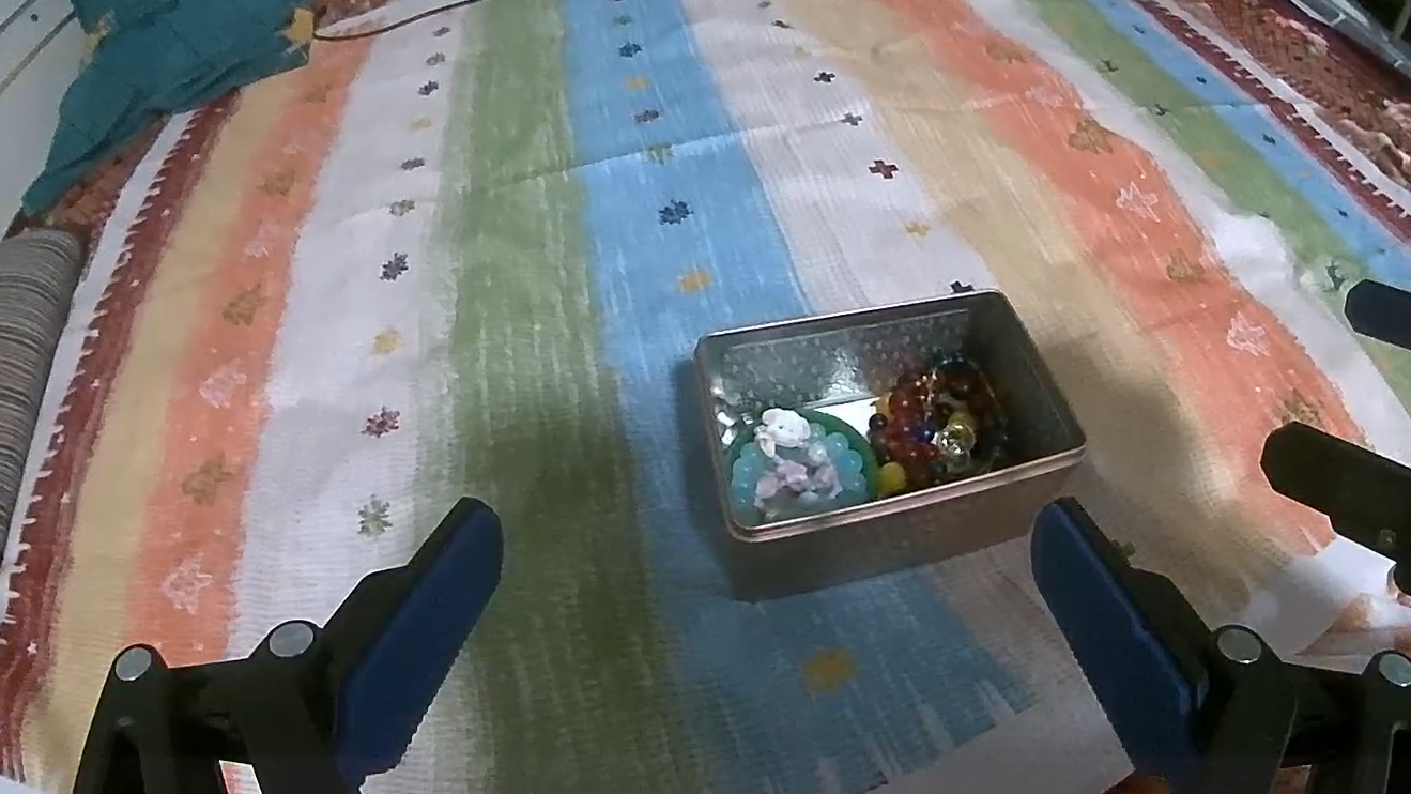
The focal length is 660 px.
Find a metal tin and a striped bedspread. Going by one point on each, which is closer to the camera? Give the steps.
Metal tin: pixel (834, 364), depth: about 29.5 cm
Striped bedspread: pixel (435, 262), depth: about 36.9 cm
Compare the depths: 29.5 < 36.9
Closer: metal tin
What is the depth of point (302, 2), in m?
0.627
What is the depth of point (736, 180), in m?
0.421
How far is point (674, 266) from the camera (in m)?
0.375
